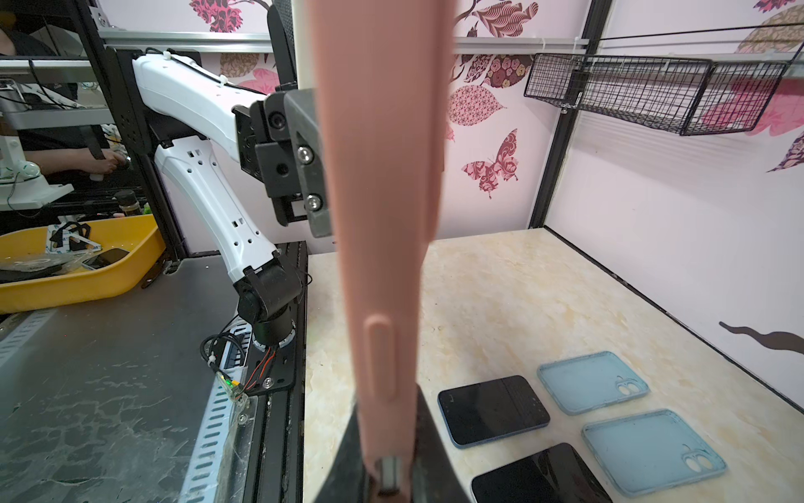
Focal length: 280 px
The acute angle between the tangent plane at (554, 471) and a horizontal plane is 5 deg.
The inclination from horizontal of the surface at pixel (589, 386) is 1 deg.
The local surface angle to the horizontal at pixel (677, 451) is 4 deg.
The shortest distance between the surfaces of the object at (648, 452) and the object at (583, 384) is 0.8 inches.
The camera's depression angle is 32 deg.
